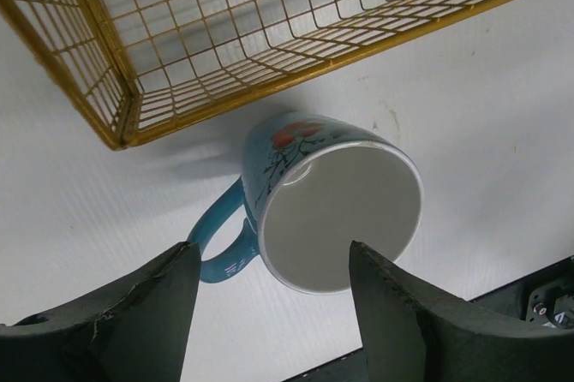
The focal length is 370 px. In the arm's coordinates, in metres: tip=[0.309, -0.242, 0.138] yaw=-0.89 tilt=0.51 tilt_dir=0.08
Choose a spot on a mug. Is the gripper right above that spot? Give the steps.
Mug: at (329, 205)
Spot straight below the gripper: (263, 232)
Offset right in the picture ≈ 0.046 m
Offset up in the picture ≈ -0.007 m, after correcting for the viewing angle (in raw pixels, the point is above the landing spot)
Picture right, in the arm's axes = (cos(yaw), sin(yaw)) = (cos(-0.89), sin(-0.89)) = (0.629, -0.777)
Picture up, in the arm's axes = (-sin(yaw), cos(yaw)) = (0.777, 0.629)
Move = offset right · picture right + offset up · picture up = 0.046 · (0.629, -0.777) + (-0.007) · (0.777, 0.629) = (0.023, -0.040) m
Goal = tip + move = (0.309, -0.242) + (0.023, -0.040) = (0.332, -0.282) m
Distance to move = √(0.023² + (-0.040)²) = 0.046 m
Lined up (within 0.02 m)? 0.046 ≥ 0.02, so no
